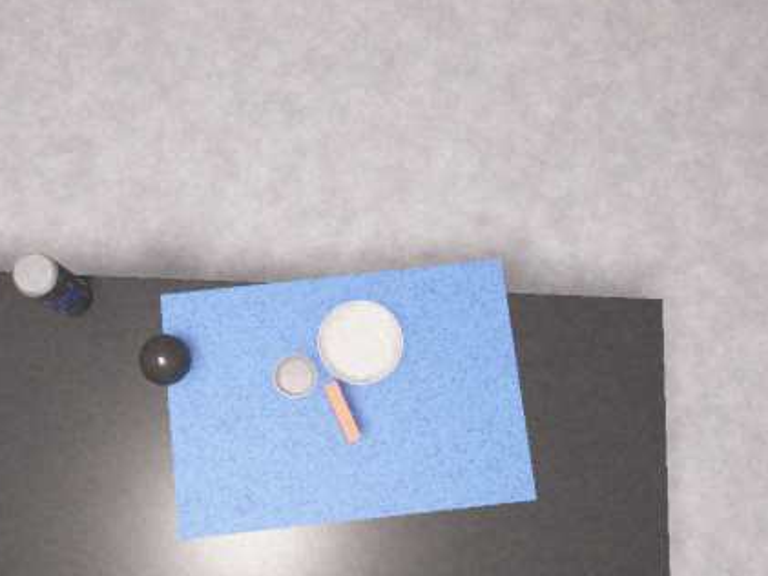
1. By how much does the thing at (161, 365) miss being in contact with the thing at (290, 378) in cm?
Approximately 10.5 centimetres
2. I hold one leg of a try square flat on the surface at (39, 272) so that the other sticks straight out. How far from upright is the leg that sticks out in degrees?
Approximately 0°
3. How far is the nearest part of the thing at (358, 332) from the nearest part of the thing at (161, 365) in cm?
Approximately 16.3 centimetres
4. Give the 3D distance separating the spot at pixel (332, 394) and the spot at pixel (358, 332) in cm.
Approximately 10.3 centimetres
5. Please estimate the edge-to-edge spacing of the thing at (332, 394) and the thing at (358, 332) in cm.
Approximately 0.7 centimetres
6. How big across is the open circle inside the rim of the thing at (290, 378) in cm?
Approximately 5.3 centimetres
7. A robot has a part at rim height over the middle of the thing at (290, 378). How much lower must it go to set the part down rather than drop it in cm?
Approximately 1.6 centimetres
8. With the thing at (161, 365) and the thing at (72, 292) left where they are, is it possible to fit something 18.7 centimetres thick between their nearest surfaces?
No
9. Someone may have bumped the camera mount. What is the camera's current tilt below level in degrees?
Approximately 76°
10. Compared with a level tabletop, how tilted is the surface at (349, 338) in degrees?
Approximately 0°
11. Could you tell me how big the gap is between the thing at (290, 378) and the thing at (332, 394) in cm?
Approximately 1.2 centimetres
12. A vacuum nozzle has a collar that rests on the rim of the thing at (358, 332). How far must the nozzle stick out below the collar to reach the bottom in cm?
Approximately 1.6 centimetres
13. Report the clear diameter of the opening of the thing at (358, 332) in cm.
Approximately 10.8 centimetres
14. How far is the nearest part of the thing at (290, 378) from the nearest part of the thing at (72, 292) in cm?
Approximately 26.2 centimetres
